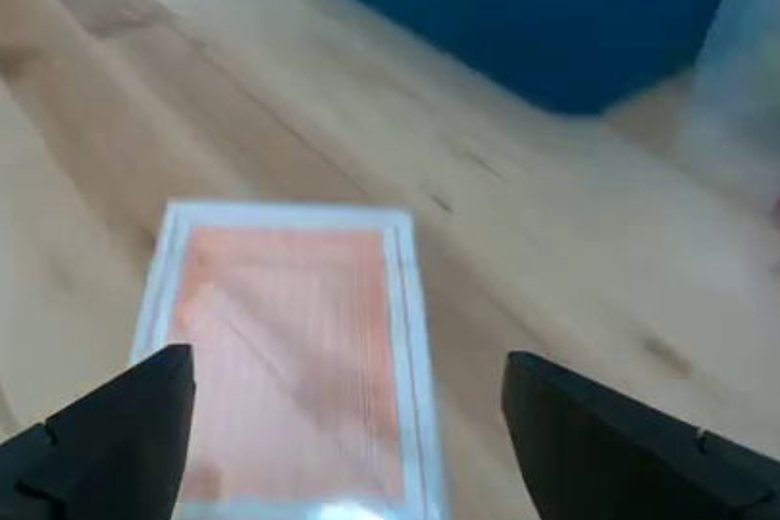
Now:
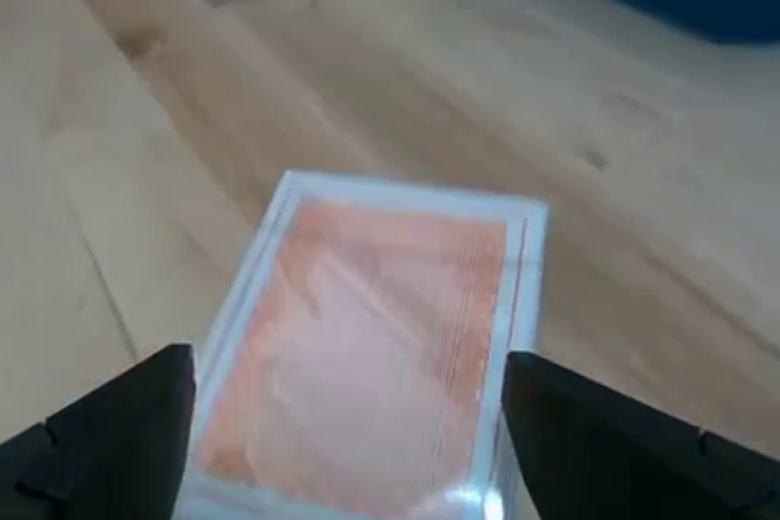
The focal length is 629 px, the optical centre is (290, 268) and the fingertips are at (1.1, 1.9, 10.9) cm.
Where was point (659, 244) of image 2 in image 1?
[496, 282]
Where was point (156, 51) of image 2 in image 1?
[32, 72]
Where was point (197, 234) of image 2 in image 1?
[68, 261]
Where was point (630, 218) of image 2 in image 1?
[473, 258]
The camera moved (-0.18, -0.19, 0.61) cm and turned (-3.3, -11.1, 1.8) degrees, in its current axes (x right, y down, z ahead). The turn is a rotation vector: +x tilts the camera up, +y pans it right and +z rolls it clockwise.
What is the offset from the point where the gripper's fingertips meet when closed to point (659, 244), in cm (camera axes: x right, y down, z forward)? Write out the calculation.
In image 1: (496, 282)
Lens distortion: small, but the shift is too small to rely on once the turn is undone
Depth: about 15.8 cm
Right of the camera = (x - centre x) * depth / focal length = (659 - 290) * 15.8 / 629 = 9.3 cm
Down from the camera = (y - centre y) * depth / focal length = (244 - 268) * 15.8 / 629 = -0.6 cm
Offset = (right, down, depth) - fingertips = (9.3, -0.6, 15.8) - (1.1, 1.9, 10.9) = (8.2, -2.5, 4.9) cm
Between the fingers? no
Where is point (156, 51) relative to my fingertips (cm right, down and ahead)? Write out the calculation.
In image 1: (32, 72)
Lens distortion: small
With the camera's turn undone = (32, 72) rotated by (3.3, 11.1, -1.8) degrees = (156, 50)
Disparity in y = 50 - 51 = -1 px, too small to triangulate
Depth: about 25.1 cm
Right of the camera = (x - centre x) * depth / focal length = (156 - 290) * 25.1 / 629 = -5.3 cm
Down from the camera = (y - centre y) * depth / focal length = (51 - 268) * 25.1 / 629 = -8.7 cm
Offset = (right, down, depth) - fingertips = (-5.3, -8.7, 25.1) - (1.1, 1.9, 10.9) = (-6.4, -10.6, 14.2) cm
Between the fingers? no
